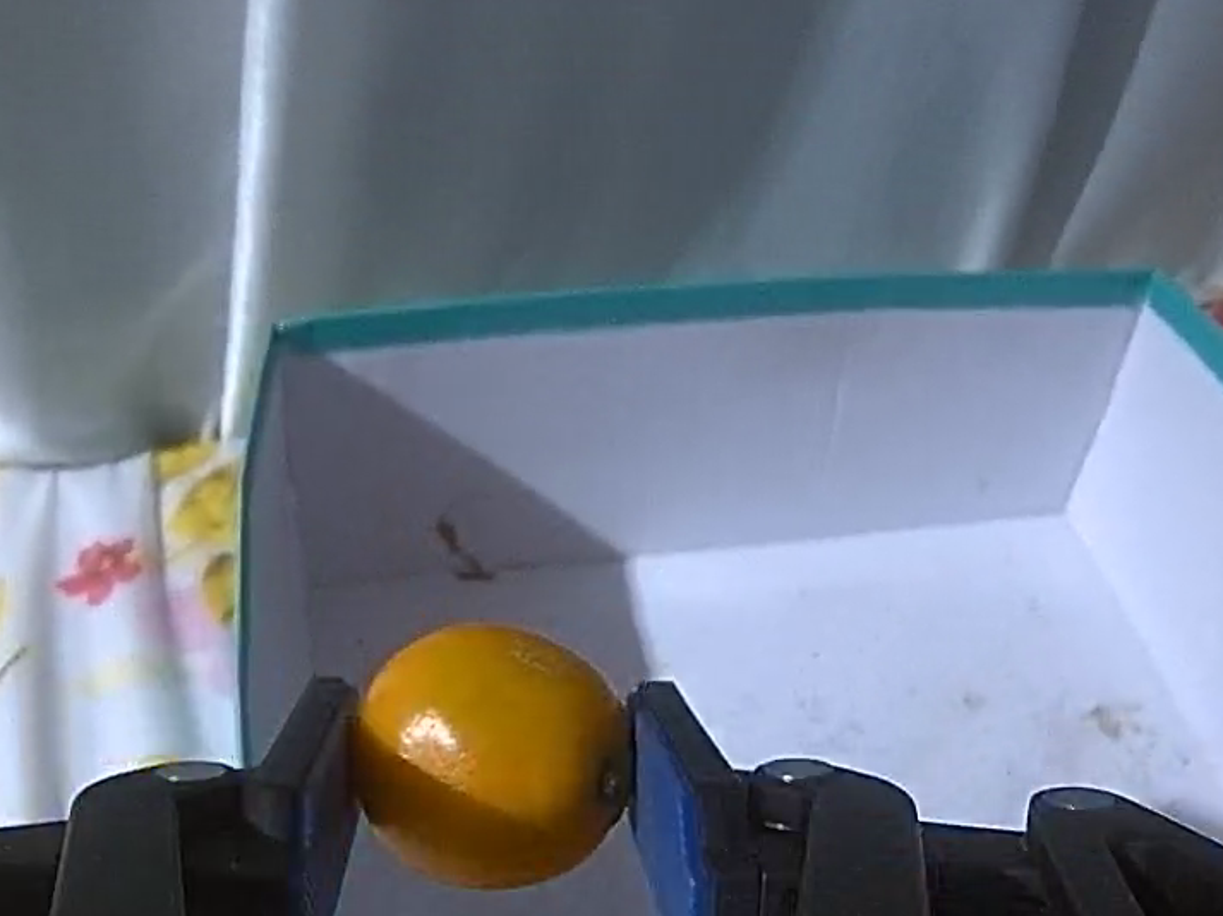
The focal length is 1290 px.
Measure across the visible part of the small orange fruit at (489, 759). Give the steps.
Actual span ≈ 2.8 cm
Edges: (489, 625), (489, 887)
Span in the image = 887 − 625 = 262 px
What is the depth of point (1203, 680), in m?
0.362
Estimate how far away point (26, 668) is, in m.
0.391
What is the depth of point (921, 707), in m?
0.378
